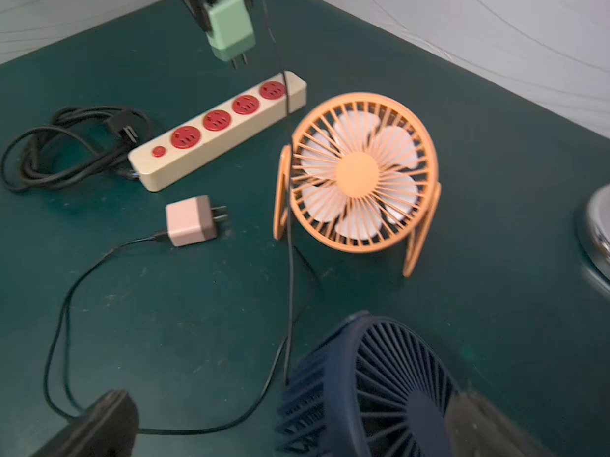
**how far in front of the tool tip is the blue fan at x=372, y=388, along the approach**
Looks like 6.0 centimetres.

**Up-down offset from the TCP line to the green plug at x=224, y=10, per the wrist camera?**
Go 11.6 centimetres up.

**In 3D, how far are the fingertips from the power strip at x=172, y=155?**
About 35.0 centimetres from the power strip at x=172, y=155.

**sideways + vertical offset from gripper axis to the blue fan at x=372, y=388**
Shift 4.7 centimetres right and 6.5 centimetres down.

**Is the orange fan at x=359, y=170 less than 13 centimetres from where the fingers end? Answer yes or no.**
No

